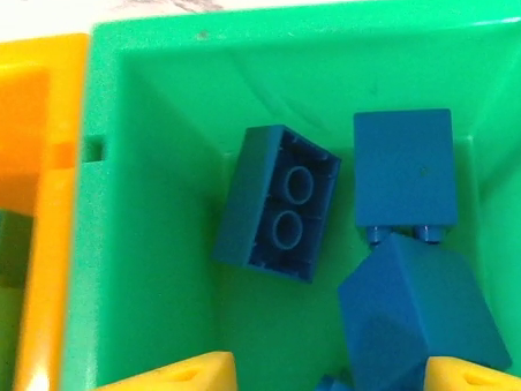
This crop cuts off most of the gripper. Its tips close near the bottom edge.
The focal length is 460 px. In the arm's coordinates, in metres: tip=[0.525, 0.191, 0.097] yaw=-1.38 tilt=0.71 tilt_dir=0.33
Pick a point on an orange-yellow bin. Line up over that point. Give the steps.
Orange-yellow bin: pixel (20, 87)
Going straight down, the gripper lands at: (346, 366)
Error right in the image ~ -0.090 m
Error up in the image ~ 0.075 m
Image right, in the arm's axes = (cos(yaw), sin(yaw)) = (cos(-1.38), sin(-1.38)) = (0.190, -0.982)
Image up, in the arm's axes = (-sin(yaw), cos(yaw)) = (0.982, 0.190)
Move = error right * image right + error up * image up = -0.090 * (0.190, -0.982) + 0.075 * (0.982, 0.190) = (0.057, 0.103) m
Target = tip + move = (0.525, 0.191) + (0.057, 0.103) = (0.582, 0.294) m
Distance to move = sqrt(0.057**2 + 0.103**2) = 0.118 m
Already lined up (within 0.02 m)? 0.118 >= 0.02, so no
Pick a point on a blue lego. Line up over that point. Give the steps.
Blue lego: pixel (273, 223)
Going straight down, the gripper lands at: (346, 366)
Error right in the image ~ -0.025 m
Error up in the image ~ 0.044 m
Image right, in the arm's axes = (cos(yaw), sin(yaw)) = (cos(-1.38), sin(-1.38)) = (0.190, -0.982)
Image up, in the arm's axes = (-sin(yaw), cos(yaw)) = (0.982, 0.190)
Move = error right * image right + error up * image up = -0.025 * (0.190, -0.982) + 0.044 * (0.982, 0.190) = (0.038, 0.033) m
Target = tip + move = (0.525, 0.191) + (0.038, 0.033) = (0.563, 0.224) m
Distance to move = sqrt(0.038**2 + 0.033**2) = 0.050 m
Already lined up (within 0.02 m)? 0.050 >= 0.02, so no
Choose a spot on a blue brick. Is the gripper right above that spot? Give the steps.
Blue brick: pixel (404, 153)
Going straight down, the gripper lands at: (346, 366)
Error right in the image ~ 0.018 m
Error up in the image ~ 0.065 m
Image right, in the arm's axes = (cos(yaw), sin(yaw)) = (cos(-1.38), sin(-1.38)) = (0.190, -0.982)
Image up, in the arm's axes = (-sin(yaw), cos(yaw)) = (0.982, 0.190)
Move = error right * image right + error up * image up = 0.018 * (0.190, -0.982) + 0.065 * (0.982, 0.190) = (0.067, -0.005) m
Target = tip + move = (0.525, 0.191) + (0.067, -0.005) = (0.592, 0.186) m
Distance to move = sqrt(0.067**2 + (-0.005)**2) = 0.067 m
Lined up (within 0.02 m)? 0.067 >= 0.02, so no
